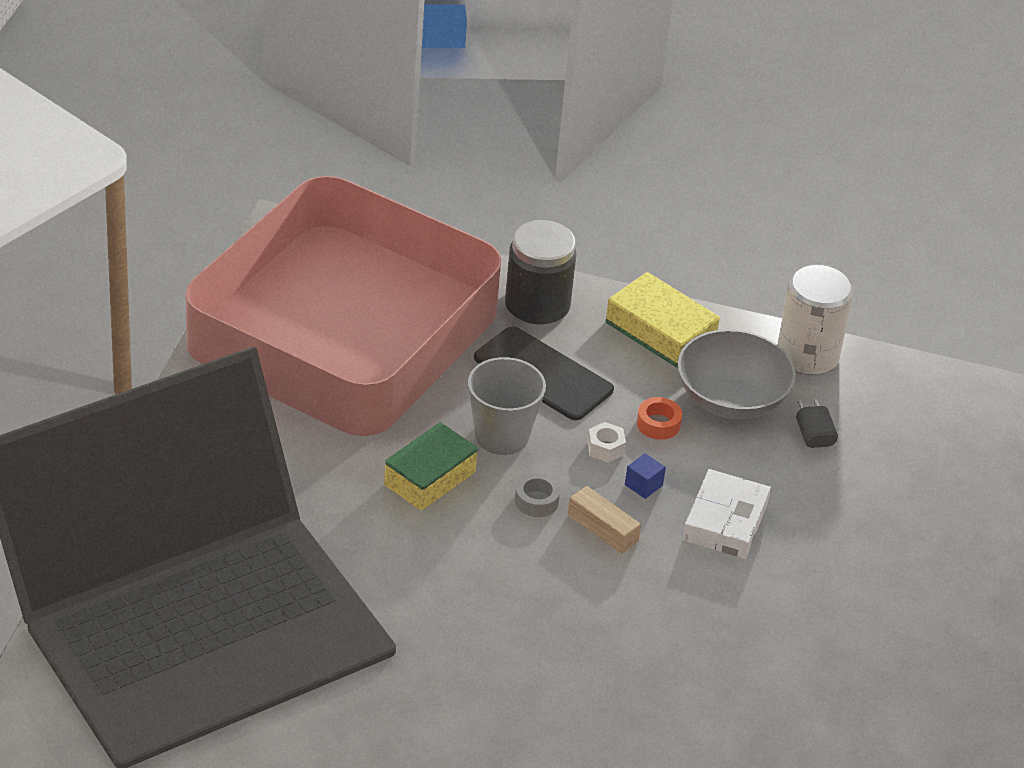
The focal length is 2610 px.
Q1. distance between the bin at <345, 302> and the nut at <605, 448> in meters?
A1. roughly 0.38m

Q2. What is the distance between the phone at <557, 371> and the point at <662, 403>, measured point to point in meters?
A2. roughly 0.13m

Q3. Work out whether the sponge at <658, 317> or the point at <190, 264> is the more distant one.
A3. the point at <190, 264>

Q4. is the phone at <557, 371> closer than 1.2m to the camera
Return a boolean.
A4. false

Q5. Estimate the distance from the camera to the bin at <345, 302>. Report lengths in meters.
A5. roughly 3.05m

